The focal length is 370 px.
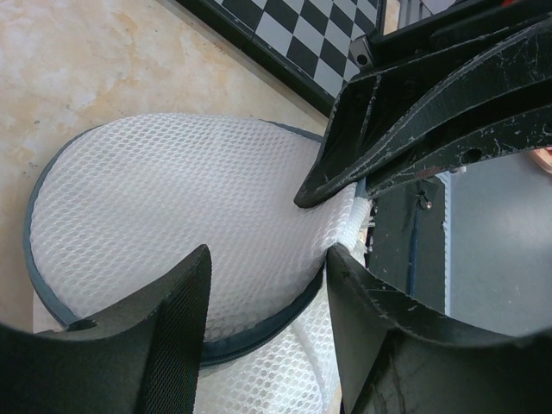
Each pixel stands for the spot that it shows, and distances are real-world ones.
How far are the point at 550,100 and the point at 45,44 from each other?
28.1cm

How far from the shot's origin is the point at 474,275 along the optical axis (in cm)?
46.1

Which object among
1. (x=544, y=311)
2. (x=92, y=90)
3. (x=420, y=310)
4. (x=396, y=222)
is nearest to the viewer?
(x=420, y=310)

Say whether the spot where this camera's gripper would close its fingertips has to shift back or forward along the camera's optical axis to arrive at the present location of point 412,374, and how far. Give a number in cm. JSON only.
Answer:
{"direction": "back", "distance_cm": 8.9}

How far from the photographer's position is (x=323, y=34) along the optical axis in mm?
402

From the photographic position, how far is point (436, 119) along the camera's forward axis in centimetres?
16.2

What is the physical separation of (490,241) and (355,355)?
0.50 metres

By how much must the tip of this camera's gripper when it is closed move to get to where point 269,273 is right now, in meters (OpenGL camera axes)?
(0.000, -0.010, -0.012)

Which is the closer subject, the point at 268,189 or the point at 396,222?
the point at 268,189

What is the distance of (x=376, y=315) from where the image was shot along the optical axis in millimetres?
83

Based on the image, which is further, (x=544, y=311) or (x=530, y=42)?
(x=544, y=311)

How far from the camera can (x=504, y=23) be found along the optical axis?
5.96 inches

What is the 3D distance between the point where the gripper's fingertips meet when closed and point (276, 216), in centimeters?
4.2

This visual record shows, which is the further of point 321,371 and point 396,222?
point 396,222

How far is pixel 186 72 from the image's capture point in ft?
0.98

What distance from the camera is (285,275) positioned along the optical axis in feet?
0.52

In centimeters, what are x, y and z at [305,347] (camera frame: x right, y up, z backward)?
(1.4, -6.7, -17.7)

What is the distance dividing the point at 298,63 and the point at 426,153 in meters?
0.23

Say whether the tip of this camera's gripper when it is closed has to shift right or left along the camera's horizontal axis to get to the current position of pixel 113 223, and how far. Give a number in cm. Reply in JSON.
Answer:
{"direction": "left", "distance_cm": 7.5}

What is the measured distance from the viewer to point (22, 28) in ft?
0.76

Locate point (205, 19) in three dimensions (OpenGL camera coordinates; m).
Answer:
(-0.062, 0.165, -0.325)

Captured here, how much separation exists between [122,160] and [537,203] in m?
0.74

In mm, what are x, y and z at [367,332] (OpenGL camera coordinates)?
(21, -29, -87)

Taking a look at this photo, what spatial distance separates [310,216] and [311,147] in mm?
69

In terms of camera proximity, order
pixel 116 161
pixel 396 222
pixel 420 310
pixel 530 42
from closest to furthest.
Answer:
pixel 420 310, pixel 530 42, pixel 116 161, pixel 396 222

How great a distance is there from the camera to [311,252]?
158 millimetres

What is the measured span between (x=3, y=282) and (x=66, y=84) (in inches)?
5.07
